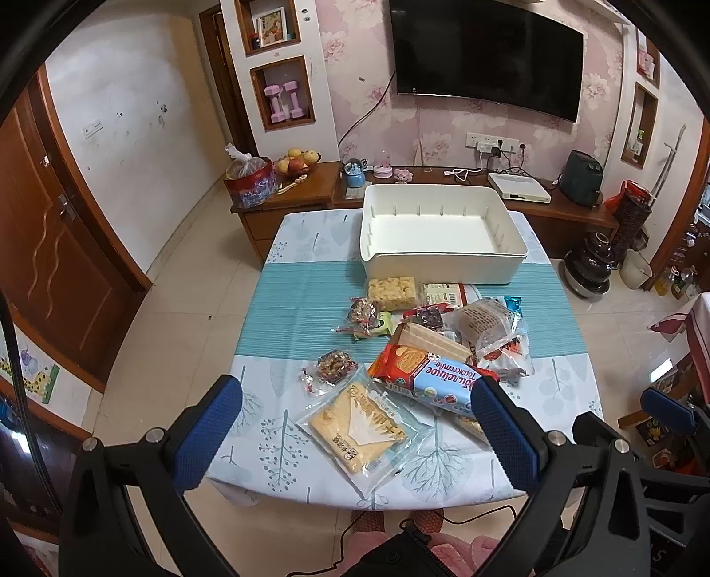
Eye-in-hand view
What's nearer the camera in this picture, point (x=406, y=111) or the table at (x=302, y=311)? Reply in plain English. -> The table at (x=302, y=311) is the nearer one.
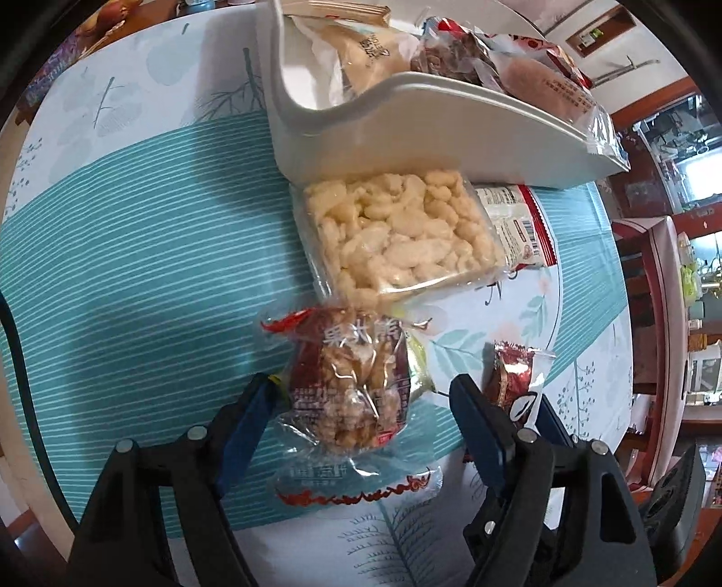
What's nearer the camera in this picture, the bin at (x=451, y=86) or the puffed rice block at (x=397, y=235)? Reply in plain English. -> The bin is the nearer one.
